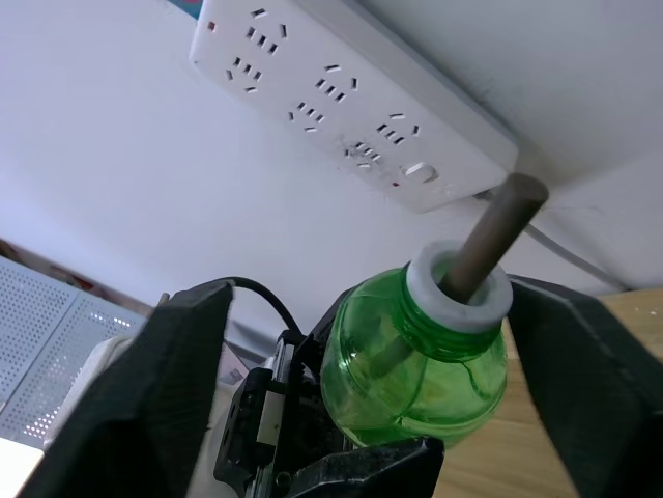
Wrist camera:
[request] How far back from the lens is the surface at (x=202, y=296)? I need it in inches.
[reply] 3.4
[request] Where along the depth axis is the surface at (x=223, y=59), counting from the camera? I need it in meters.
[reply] 0.218
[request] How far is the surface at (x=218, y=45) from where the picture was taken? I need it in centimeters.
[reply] 21.0
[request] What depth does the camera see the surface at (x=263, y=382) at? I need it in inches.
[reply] 5.9
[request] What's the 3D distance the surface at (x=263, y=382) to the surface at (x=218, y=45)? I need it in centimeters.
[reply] 17.1
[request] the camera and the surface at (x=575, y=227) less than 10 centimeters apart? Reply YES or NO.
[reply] NO
